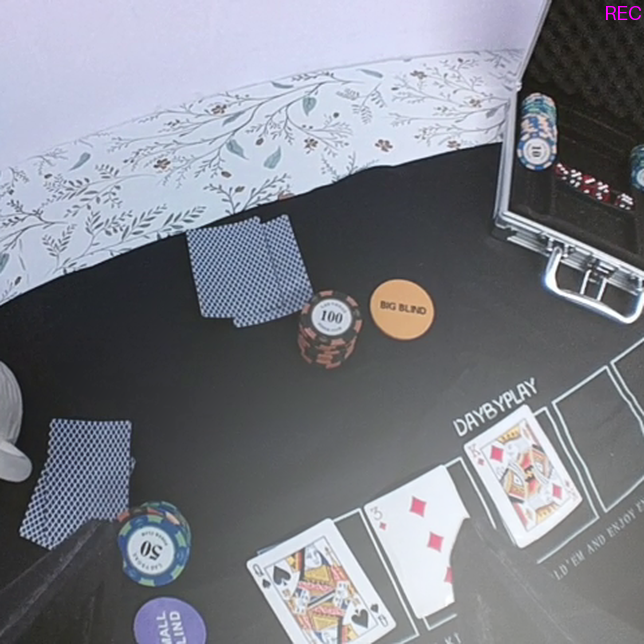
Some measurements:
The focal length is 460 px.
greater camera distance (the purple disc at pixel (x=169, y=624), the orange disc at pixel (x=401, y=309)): The orange disc
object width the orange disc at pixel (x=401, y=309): 4.8 cm
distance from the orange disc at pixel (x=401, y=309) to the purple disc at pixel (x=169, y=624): 26.8 cm
